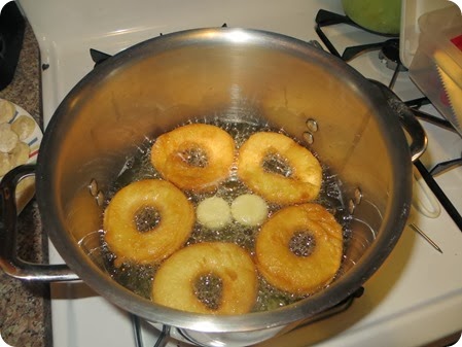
Query: How far is the fried doughnut seen at (207, 265) from me, looking through this camera, in mm?
Result: 612 mm
Query: Distance of point (451, 255) from the lens, in mm?
Result: 625 mm
Query: Can you tell how far point (144, 77) is from the camera, in mm?
Result: 648 mm
Query: Say the depth of the pot handle seen at (405, 120). (Unit: mm)
Result: 594 mm
Query: The doughnut hole seen at (213, 213) is further than the pot rim seen at (249, 318) by how much, in mm?
Result: 194 mm
Query: Less than 400 mm from the camera: is that where point (292, 114) is? (yes/no)
Result: no
Query: Could you estimate how far point (70, 36) is from the camera, in mm?
Result: 778 mm
